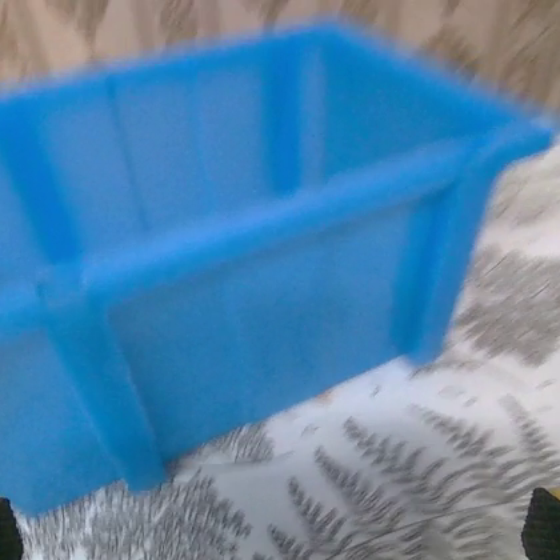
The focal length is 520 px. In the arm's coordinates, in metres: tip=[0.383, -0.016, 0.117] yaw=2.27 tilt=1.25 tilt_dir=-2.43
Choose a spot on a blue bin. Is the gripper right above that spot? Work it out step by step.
Blue bin: pixel (208, 254)
Going straight down, the gripper lands: below the image
Gap right in the image ≈ -0.016 m
Gap up in the image ≈ 0.075 m
Image right, in the arm's axes = (cos(yaw), sin(yaw)) = (cos(2.27), sin(2.27)) = (-0.644, 0.765)
Image up, in the arm's axes = (-sin(yaw), cos(yaw)) = (-0.765, -0.644)
Move = gap right × image right + gap up × image up = -0.016 × (-0.644, 0.765) + 0.075 × (-0.765, -0.644) = (-0.047, -0.061) m
Goal = tip + move = (0.383, -0.016) + (-0.047, -0.061) = (0.336, -0.077) m
Length of the move = √((-0.047)² + (-0.061)²) = 0.077 m
Lined up (within 0.02 m)? 0.077 ≥ 0.02, so no
